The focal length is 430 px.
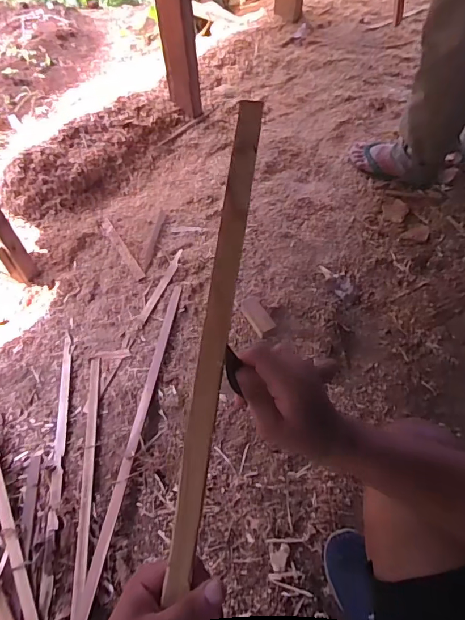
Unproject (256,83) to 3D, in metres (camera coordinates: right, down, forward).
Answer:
(0.097, -0.936, 1.789)

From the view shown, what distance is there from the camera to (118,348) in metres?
1.078

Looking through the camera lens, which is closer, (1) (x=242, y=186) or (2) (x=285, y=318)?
(1) (x=242, y=186)

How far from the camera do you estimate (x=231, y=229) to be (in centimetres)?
37.0

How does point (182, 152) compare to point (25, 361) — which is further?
point (182, 152)

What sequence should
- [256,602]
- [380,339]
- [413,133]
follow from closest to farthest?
[256,602], [380,339], [413,133]

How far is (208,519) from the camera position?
2.705ft

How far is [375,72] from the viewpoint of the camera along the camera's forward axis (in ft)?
5.562

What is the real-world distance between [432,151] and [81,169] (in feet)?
3.401

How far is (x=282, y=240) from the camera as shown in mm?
1247

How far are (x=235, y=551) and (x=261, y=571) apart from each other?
0.057 m

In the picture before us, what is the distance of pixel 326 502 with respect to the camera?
0.816 meters

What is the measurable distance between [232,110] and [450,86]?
32.84 inches

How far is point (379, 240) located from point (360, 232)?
0.187ft

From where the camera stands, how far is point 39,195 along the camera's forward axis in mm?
1282

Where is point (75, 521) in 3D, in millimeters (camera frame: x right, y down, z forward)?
(-305, 411, 845)

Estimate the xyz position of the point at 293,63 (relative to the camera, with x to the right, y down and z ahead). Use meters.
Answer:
(0.258, -1.043, 1.835)

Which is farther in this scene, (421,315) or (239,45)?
(239,45)

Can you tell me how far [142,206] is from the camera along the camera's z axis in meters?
1.401

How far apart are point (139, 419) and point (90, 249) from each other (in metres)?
0.568

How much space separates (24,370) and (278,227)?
0.786 m

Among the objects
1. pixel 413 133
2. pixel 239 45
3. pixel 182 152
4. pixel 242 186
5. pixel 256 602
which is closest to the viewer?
pixel 242 186

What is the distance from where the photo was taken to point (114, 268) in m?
1.234
